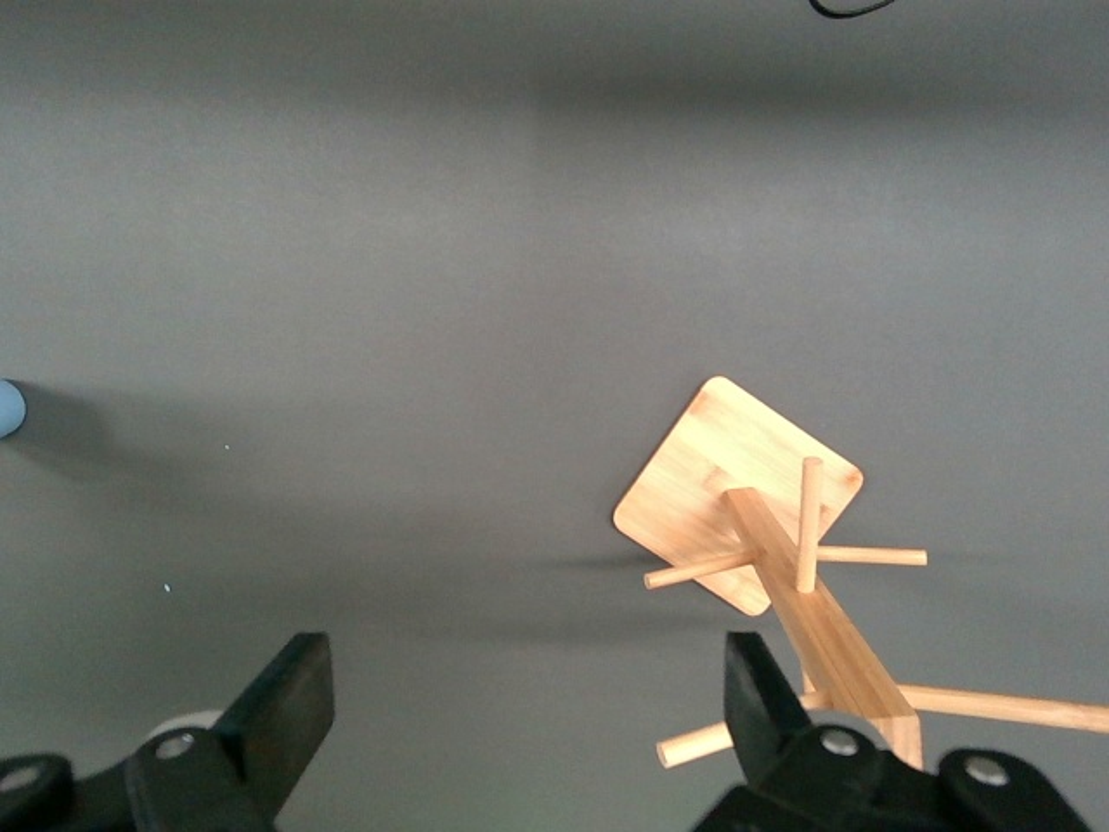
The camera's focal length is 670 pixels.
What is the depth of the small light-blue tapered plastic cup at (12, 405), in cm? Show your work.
Real size ≈ 4.4 cm
Opposite edges: (12, 385), (12, 432)
Size in pixels = 432 − 385 = 47 px
Distance = focal length × real size / size in pixels = 670 × 4.4 / 47 = 62.7 cm
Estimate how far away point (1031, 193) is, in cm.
54.3
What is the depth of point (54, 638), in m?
0.66
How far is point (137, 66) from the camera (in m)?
0.58
